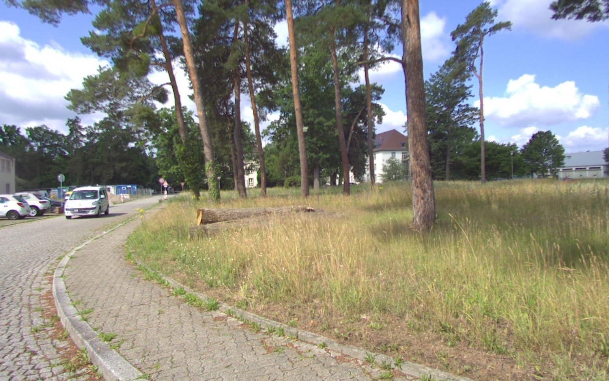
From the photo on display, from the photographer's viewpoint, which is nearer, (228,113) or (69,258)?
(69,258)

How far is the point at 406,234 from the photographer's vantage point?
696 centimetres

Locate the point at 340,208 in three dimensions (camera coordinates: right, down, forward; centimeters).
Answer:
(124, 59, 1366)

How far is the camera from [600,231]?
18.7ft

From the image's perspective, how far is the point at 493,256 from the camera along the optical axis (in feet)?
16.1

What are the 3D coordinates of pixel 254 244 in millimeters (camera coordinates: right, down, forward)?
(-796, 840, 6299)

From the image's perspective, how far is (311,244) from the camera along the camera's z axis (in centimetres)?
657

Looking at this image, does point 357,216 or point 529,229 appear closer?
point 529,229

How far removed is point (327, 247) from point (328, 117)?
58.4 m

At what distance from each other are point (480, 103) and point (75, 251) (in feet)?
162

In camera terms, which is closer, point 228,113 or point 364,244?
point 364,244

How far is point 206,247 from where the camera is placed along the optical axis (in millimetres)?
7417

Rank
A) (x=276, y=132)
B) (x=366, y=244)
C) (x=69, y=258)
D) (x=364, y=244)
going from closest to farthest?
(x=366, y=244) < (x=364, y=244) < (x=69, y=258) < (x=276, y=132)

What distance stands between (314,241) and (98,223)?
17.5m

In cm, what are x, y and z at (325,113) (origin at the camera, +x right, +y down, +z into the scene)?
(335, -1195, 6243)

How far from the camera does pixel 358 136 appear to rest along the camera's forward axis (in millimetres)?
72651

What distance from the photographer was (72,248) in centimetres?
1134

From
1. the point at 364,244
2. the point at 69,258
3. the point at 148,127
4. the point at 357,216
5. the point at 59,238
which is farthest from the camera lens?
the point at 148,127

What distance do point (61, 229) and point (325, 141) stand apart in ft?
164

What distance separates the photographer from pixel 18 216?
23.8 meters

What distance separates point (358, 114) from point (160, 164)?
124 feet

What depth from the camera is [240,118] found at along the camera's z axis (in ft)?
114

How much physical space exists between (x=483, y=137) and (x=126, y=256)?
160 feet
